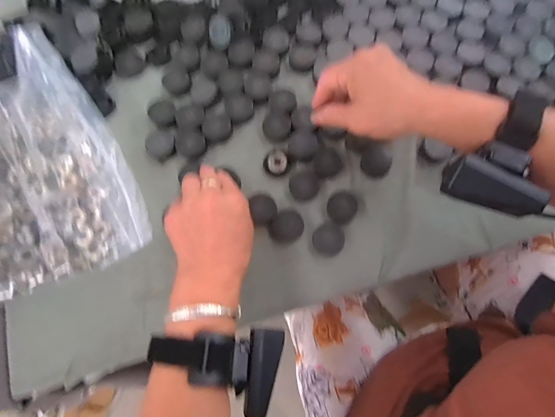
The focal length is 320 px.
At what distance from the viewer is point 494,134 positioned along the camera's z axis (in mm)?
230

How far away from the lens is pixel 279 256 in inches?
13.44

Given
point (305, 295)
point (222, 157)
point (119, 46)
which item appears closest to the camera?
point (305, 295)

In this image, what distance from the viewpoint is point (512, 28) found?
373 mm

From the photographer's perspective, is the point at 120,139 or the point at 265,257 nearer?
the point at 265,257

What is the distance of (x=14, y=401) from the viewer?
0.343 metres

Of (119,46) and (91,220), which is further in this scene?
(119,46)

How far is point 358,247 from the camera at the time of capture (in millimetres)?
335

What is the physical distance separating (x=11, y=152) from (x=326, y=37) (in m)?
0.380

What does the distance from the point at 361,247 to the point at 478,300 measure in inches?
9.51

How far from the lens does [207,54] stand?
413 millimetres

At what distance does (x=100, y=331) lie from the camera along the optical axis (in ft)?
1.120

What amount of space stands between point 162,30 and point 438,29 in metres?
0.348

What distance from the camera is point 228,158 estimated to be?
0.371 meters

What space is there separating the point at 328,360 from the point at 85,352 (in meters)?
0.261

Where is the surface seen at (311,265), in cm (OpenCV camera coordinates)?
(3.8, 6.1, 33.8)

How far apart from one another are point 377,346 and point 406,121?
28.7 centimetres

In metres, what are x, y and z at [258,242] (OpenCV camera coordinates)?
(-0.018, 0.036, 0.343)

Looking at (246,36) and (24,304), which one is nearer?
(24,304)

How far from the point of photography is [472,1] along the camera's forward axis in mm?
394

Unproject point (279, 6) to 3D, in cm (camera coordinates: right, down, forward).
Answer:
(0.5, -26.4, 42.0)

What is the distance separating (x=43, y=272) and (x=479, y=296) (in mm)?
536

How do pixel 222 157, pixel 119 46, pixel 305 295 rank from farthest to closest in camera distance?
pixel 119 46
pixel 222 157
pixel 305 295
